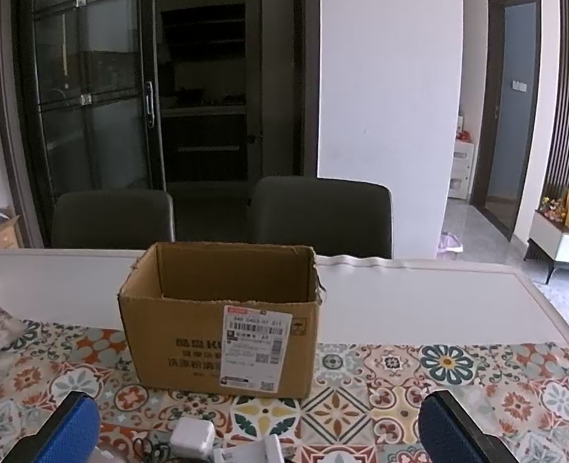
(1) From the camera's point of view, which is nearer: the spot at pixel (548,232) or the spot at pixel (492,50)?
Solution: spot at pixel (548,232)
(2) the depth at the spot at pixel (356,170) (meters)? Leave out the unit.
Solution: 1.63
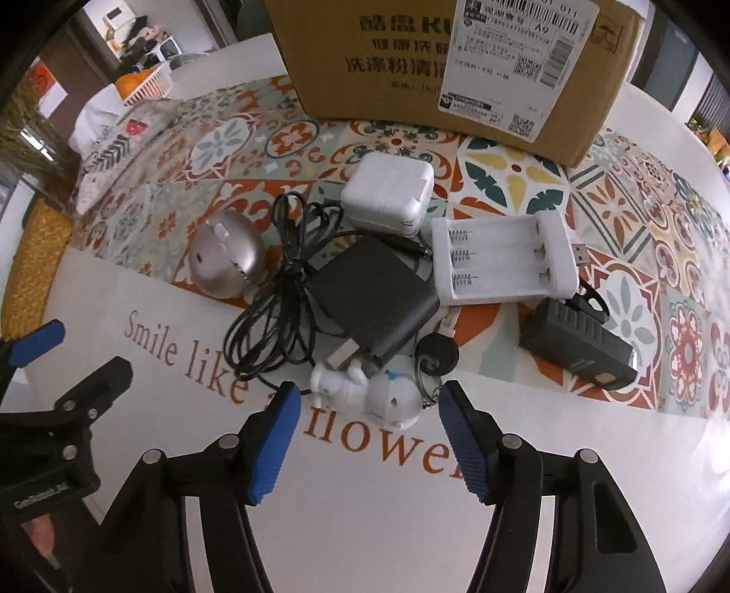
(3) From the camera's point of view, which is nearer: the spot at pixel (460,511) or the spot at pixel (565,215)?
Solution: spot at pixel (460,511)
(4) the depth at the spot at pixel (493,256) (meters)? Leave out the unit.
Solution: 0.13
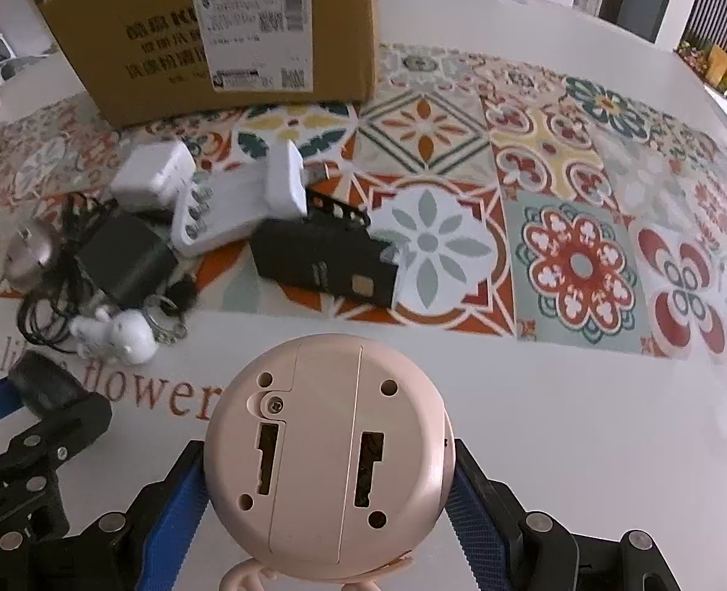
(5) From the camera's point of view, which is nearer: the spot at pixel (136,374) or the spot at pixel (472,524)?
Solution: spot at pixel (472,524)
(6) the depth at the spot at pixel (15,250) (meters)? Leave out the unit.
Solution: 0.18
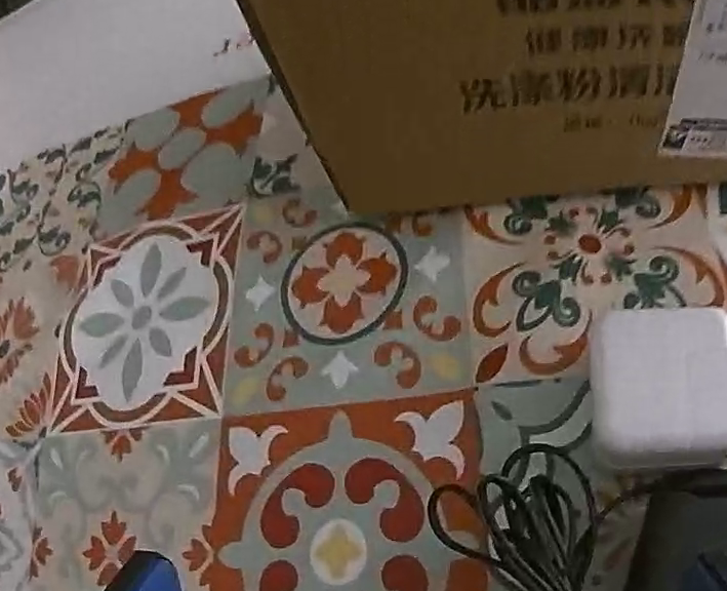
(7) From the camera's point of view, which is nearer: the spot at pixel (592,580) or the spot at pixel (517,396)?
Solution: spot at pixel (592,580)
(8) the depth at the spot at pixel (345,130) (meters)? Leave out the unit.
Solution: 0.20
